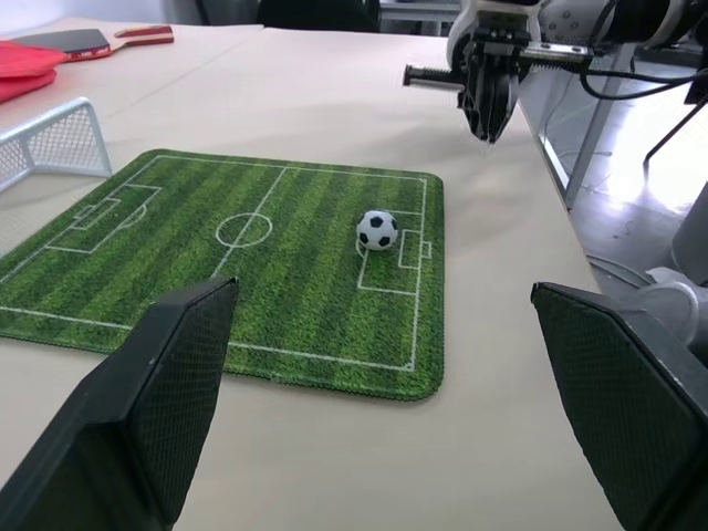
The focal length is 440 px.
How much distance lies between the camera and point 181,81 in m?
0.52

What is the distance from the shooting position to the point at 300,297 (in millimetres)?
217

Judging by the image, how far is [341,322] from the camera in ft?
0.67

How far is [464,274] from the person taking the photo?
0.24 metres

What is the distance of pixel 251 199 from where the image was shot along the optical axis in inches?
11.48

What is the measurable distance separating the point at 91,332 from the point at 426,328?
0.498ft

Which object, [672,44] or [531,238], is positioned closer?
[531,238]

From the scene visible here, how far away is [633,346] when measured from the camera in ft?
0.22

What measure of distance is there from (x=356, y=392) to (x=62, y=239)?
0.20 meters

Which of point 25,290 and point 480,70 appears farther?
point 480,70

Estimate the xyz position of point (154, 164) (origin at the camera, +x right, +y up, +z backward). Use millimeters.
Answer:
(-152, 78, -330)

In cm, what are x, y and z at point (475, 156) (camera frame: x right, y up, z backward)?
(9.9, 9.0, -35.7)

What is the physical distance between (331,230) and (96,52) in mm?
551

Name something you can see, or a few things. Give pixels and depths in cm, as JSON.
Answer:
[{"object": "ball", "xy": [377, 230], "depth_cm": 23.7}]

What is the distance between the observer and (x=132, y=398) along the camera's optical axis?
5.8 cm

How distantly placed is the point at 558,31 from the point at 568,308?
351 millimetres

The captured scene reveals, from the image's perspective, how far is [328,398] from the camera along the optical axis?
0.577 feet

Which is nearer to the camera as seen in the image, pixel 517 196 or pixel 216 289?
pixel 216 289
